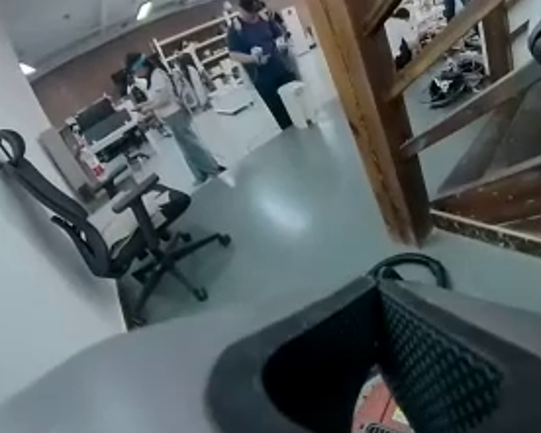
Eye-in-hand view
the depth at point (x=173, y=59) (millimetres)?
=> about 5224 millimetres
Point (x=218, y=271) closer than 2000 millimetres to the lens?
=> yes
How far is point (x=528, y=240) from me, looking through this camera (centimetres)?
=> about 81.4 centimetres
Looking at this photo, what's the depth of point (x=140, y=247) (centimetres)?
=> about 143.3 centimetres
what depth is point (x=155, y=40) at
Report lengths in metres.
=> about 5.309 metres
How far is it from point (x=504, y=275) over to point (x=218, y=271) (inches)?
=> about 54.8 inches
